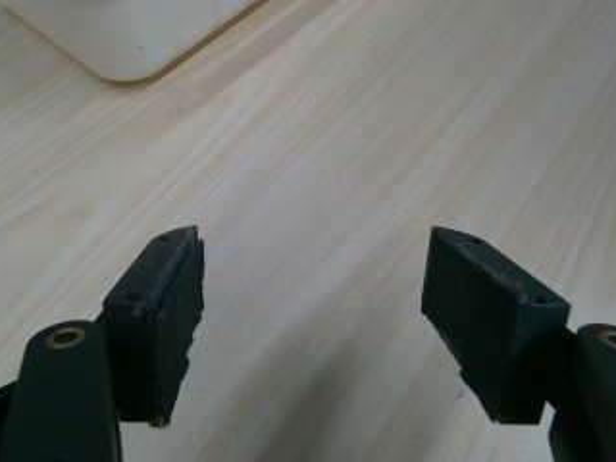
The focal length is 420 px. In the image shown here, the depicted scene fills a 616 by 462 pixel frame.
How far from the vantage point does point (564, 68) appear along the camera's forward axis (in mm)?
201

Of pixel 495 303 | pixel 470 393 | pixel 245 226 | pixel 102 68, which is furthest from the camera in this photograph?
pixel 102 68

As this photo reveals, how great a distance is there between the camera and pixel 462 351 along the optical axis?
89mm

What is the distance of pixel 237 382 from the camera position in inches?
5.19

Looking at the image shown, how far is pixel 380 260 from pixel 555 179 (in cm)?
8.0

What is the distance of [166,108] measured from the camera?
0.613 feet

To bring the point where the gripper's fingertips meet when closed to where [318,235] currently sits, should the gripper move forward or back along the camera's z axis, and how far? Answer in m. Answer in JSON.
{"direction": "forward", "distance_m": 0.044}

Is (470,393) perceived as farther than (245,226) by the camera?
No

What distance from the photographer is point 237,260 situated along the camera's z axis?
0.152 meters

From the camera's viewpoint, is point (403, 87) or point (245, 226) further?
point (403, 87)

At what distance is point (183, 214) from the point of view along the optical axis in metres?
0.161

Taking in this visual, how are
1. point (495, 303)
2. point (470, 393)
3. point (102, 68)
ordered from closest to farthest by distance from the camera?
point (495, 303), point (470, 393), point (102, 68)

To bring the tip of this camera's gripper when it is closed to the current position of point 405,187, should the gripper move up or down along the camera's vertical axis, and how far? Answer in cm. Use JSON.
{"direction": "up", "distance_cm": 2.4}

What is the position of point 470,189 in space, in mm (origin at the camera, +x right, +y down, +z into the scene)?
(63, -16, 168)

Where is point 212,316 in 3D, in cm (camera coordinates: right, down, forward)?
(-3.3, 3.0, 14.2)

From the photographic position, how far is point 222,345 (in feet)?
0.450

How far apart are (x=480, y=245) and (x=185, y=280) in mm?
63

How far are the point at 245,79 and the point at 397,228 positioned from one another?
102 mm

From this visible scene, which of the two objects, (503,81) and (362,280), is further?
(503,81)

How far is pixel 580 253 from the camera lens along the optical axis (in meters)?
0.156

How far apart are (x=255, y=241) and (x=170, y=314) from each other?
0.270ft

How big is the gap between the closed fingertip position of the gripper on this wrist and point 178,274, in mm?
43

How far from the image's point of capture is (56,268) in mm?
149

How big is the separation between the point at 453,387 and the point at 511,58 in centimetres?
15.7

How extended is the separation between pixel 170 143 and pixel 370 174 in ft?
0.284

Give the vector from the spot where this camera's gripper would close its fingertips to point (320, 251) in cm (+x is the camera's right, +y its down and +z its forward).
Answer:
(0.3, 0.1, 4.1)

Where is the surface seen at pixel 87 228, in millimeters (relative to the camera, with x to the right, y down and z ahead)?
(-87, -1, 157)
